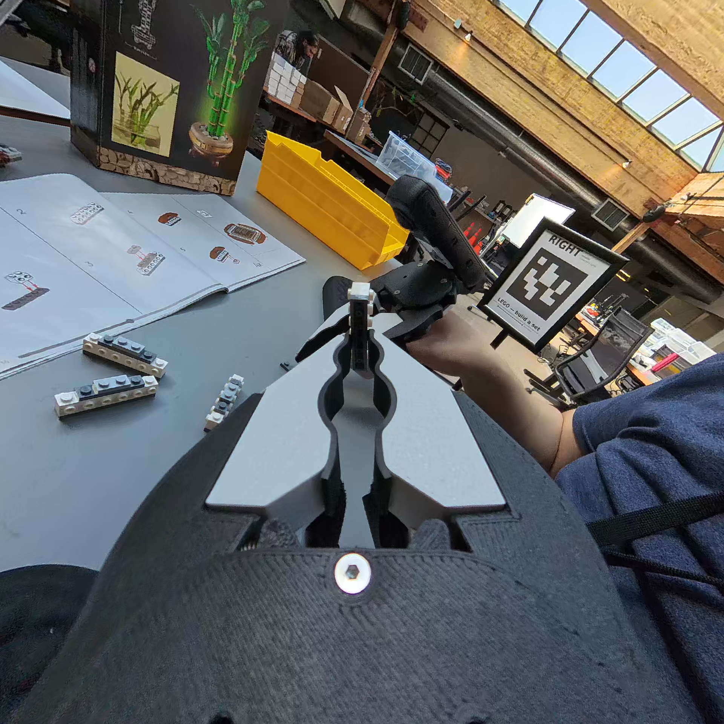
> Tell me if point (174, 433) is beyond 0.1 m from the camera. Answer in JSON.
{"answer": true}
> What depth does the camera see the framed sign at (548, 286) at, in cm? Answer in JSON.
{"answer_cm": 86.8}
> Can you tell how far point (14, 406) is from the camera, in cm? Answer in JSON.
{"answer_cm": 16.2}
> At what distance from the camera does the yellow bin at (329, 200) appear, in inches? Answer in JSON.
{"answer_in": 21.9}
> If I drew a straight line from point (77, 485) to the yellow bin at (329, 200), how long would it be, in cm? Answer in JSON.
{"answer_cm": 54.5}
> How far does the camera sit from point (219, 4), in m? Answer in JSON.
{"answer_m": 0.338}
